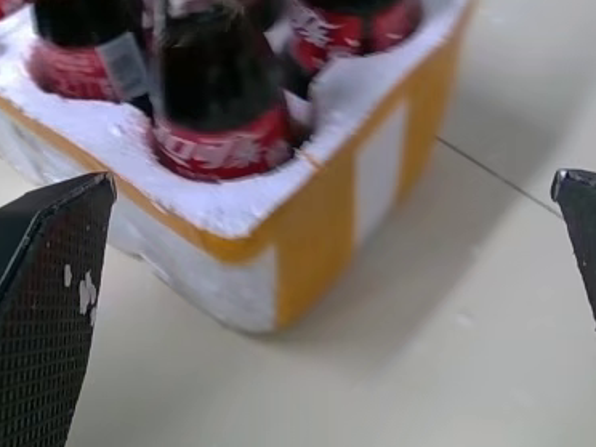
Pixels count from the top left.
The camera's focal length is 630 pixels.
Can you tell me which is farther away, the bottles located at (209, 80) or the point at (122, 92)?
the point at (122, 92)

Calculate the distance from the bottles located at (209, 80) to the point at (423, 7).
~11.4 centimetres

Which of the point at (156, 74) and the point at (423, 7) is at the front, depth-wise?
The point at (156, 74) is the nearer one.

